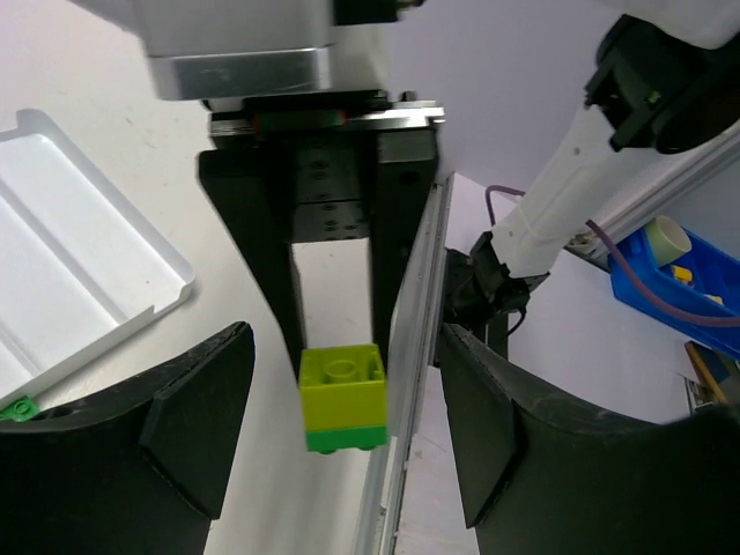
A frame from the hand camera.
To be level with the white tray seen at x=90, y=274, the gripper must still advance 20.4 centimeters.
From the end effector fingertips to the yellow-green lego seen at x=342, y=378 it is 3.2 centimeters.
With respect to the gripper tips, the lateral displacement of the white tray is 26.4 centimeters to the left.
